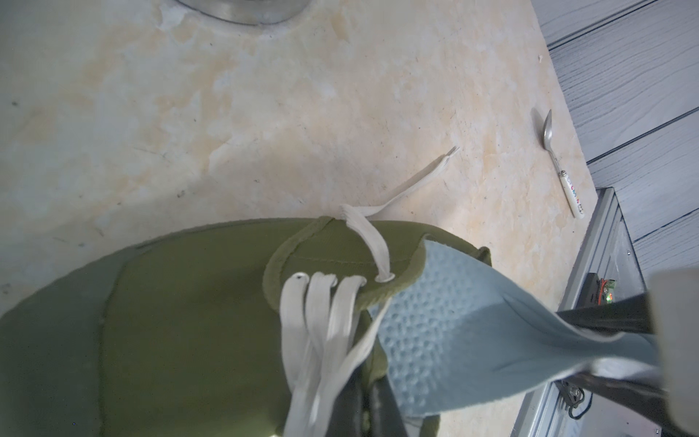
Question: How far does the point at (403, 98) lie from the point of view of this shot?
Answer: About 219mm.

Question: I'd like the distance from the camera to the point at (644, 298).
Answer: About 115mm.

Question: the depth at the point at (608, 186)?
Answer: About 482mm.

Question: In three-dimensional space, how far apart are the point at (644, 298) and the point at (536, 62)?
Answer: About 376mm.

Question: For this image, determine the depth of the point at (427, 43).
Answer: About 238mm.

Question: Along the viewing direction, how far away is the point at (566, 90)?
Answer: About 432mm.

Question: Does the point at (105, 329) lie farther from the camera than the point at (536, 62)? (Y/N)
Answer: N.

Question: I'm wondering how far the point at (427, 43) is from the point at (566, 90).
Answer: About 365mm.

